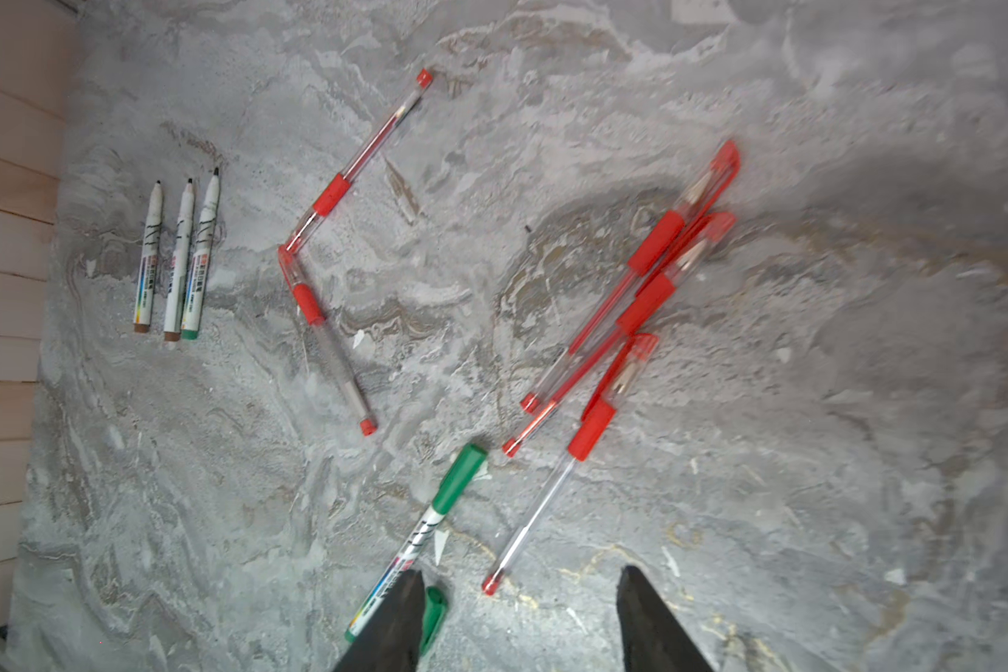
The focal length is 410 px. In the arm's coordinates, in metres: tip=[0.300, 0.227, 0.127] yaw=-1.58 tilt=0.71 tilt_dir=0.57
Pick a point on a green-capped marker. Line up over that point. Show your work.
Green-capped marker: pixel (453, 493)
Where the gripper would land: (614, 495)
Offset right in the image: about -0.085 m
Offset up in the image: about -0.004 m
Image right, in the arm's axes = (cos(yaw), sin(yaw)) = (cos(-1.58), sin(-1.58)) = (-0.009, -1.000)
Image up, in the arm's axes = (-sin(yaw), cos(yaw)) = (1.000, -0.009)
Move = offset right * image right + offset up * image up = -0.085 * (-0.009, -1.000) + (-0.004) * (1.000, -0.009) = (-0.003, 0.085) m
Target = tip + move = (0.300, 0.227) + (-0.003, 0.085) = (0.297, 0.312) m
Length of the move = sqrt((-0.003)^2 + 0.085^2) = 0.085 m
Already lined up (within 0.02 m)? 0.085 >= 0.02, so no
